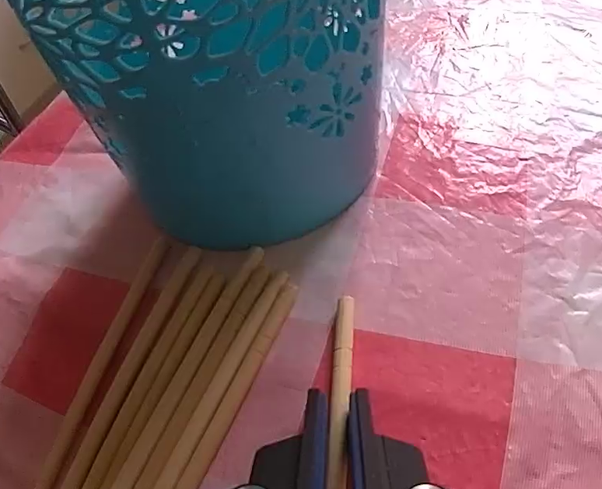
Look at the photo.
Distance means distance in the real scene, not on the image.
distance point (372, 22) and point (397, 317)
8.8 centimetres
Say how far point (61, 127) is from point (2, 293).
11.3 centimetres
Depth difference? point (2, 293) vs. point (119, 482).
5.8 centimetres
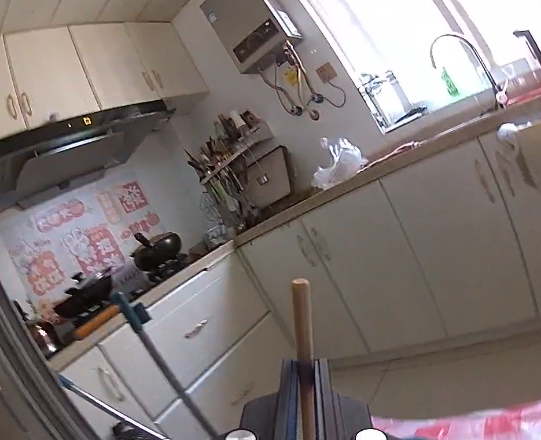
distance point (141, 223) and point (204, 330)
85.9 centimetres
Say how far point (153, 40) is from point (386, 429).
224.1 centimetres
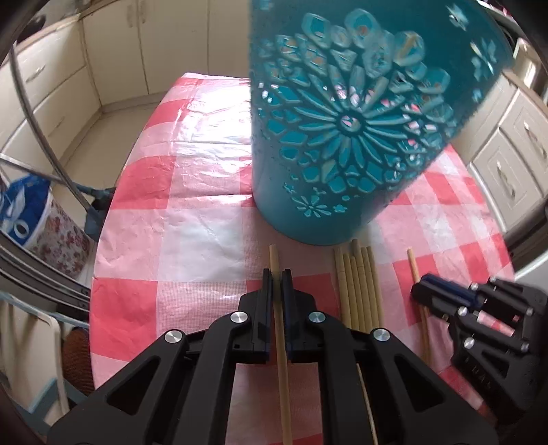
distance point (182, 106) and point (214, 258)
19.8 centimetres
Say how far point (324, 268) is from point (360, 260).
3.0 centimetres
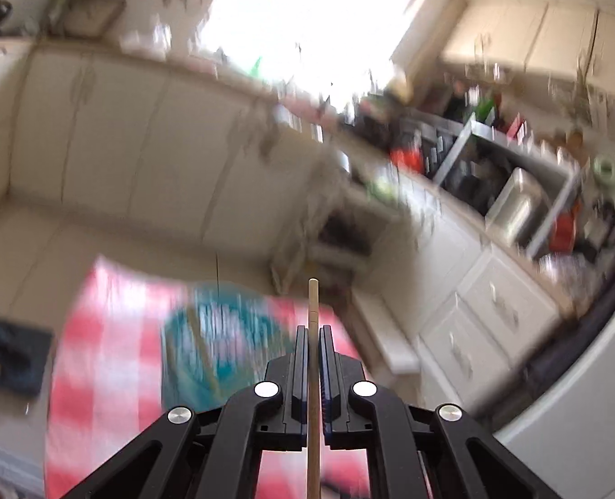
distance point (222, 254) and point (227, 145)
53.3 centimetres
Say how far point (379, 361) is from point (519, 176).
93.0 centimetres
